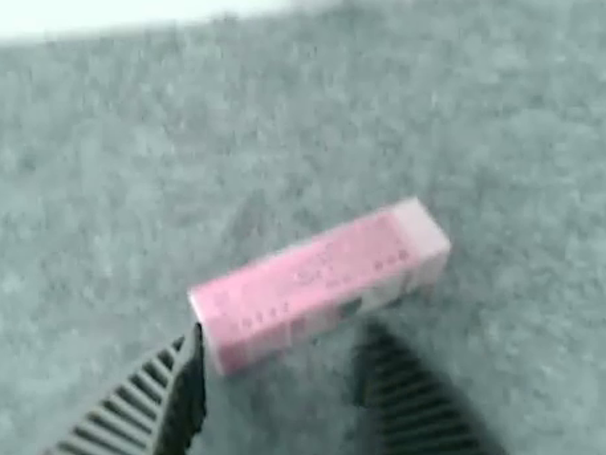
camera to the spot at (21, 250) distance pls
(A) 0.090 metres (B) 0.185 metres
B
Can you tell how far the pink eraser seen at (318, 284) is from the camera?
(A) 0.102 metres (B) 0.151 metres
B
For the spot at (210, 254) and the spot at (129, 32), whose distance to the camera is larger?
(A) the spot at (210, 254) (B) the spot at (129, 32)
B
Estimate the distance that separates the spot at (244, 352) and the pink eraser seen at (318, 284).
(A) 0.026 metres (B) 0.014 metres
A
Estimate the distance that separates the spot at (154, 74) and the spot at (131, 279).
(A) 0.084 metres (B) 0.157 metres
A
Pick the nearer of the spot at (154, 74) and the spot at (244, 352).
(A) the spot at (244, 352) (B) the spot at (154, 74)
A
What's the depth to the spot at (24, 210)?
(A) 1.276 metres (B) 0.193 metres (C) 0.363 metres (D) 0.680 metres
B
